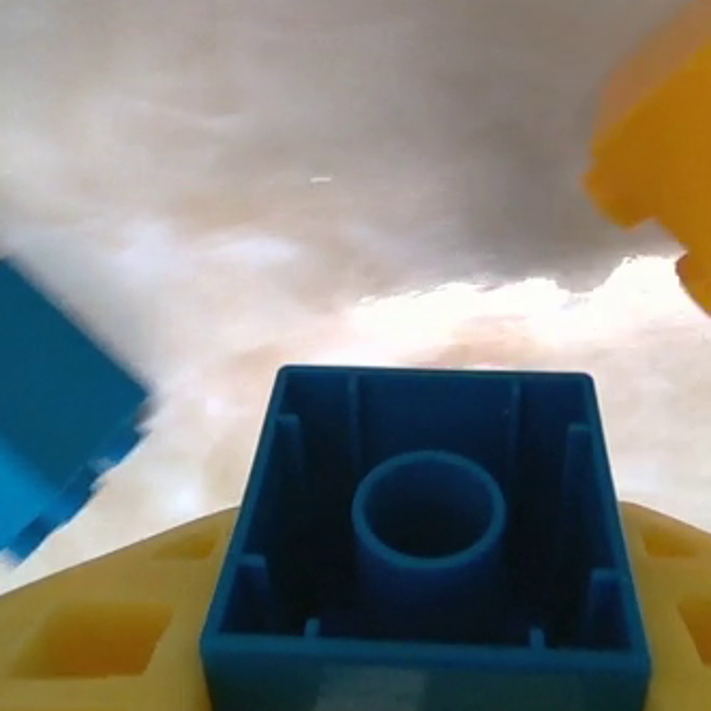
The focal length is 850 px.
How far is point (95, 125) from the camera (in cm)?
14.3
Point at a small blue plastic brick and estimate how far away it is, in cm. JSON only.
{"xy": [425, 583], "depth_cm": 7.1}
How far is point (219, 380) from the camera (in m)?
0.159
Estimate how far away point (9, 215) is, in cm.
15.5
